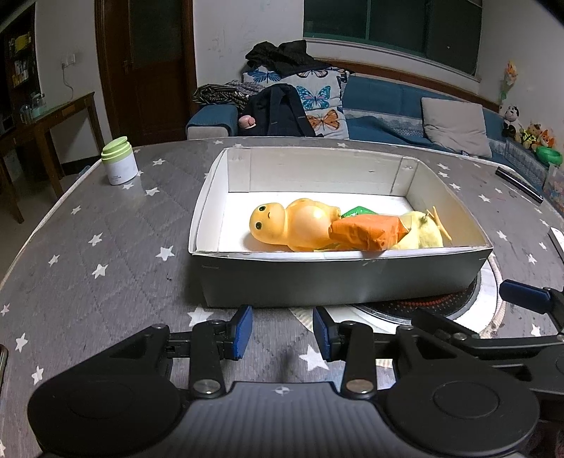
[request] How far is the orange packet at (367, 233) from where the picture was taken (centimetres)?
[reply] 18.2 centimetres
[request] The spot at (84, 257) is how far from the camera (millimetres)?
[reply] 269 millimetres
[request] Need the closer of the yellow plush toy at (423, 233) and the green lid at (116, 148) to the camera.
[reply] the yellow plush toy
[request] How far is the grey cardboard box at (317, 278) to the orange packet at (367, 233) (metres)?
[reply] 0.051 metres
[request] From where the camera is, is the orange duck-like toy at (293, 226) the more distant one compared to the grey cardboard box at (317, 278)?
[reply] yes
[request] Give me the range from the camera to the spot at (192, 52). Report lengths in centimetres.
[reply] 142.1 centimetres
